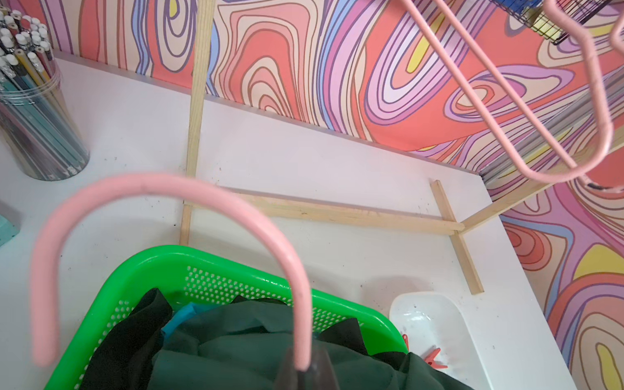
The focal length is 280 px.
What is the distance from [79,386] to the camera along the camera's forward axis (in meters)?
0.224

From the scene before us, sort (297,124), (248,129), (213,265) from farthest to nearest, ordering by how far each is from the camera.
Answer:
(297,124) > (248,129) > (213,265)

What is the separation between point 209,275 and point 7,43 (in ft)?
0.943

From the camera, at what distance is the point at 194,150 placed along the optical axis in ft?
1.080

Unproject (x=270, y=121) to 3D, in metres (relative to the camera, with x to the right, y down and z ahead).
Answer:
(-0.094, -0.154, 0.628)

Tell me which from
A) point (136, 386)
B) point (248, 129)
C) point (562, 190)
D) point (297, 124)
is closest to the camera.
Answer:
point (136, 386)

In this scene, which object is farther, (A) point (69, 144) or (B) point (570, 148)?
(B) point (570, 148)

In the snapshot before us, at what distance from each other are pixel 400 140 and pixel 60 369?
2.565ft

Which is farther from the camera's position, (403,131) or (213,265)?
(403,131)

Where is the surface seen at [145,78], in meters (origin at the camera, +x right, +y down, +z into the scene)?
(-0.340, -0.220, 0.557)

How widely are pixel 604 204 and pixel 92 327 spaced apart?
0.970 meters

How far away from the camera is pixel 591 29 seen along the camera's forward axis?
0.586 m

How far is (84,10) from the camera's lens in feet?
1.537

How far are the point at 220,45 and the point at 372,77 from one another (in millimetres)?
325

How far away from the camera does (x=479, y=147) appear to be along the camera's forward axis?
839 mm

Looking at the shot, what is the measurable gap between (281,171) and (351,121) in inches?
10.17

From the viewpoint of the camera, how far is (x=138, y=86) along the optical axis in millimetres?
529

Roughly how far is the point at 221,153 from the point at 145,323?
312 mm

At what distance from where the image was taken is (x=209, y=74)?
1.909ft

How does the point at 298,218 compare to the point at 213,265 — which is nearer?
the point at 213,265

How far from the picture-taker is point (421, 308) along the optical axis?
20.11 inches

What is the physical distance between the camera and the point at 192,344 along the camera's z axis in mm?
275

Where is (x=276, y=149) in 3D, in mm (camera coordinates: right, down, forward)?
(-77, -90, 592)
